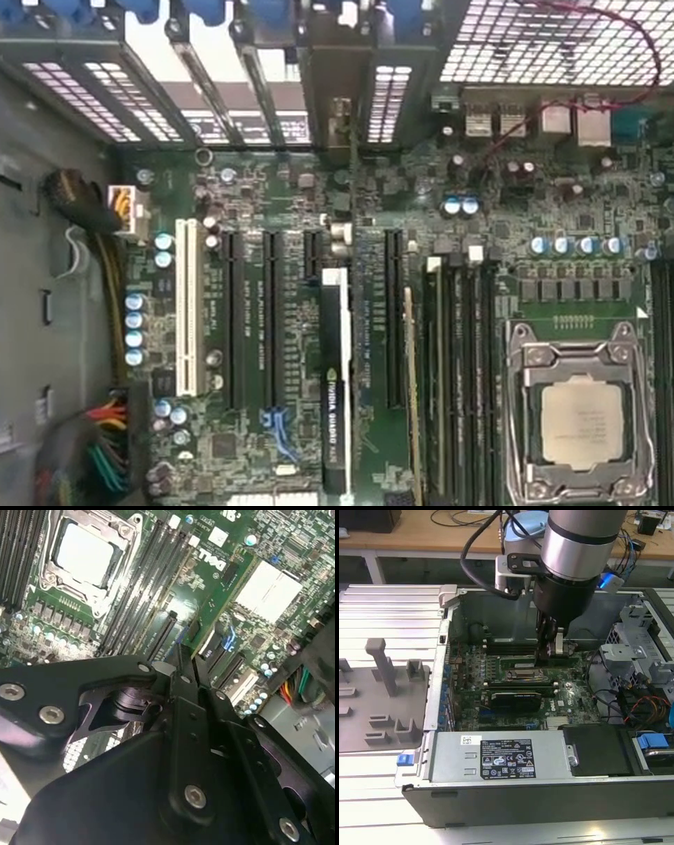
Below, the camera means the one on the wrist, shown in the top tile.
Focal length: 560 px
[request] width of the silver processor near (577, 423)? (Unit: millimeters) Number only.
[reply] 44
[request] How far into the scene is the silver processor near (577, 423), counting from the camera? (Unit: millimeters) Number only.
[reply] 285
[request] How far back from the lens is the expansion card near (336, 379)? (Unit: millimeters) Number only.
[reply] 216
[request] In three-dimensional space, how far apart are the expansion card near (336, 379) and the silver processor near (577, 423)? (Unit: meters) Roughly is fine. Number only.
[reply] 0.14
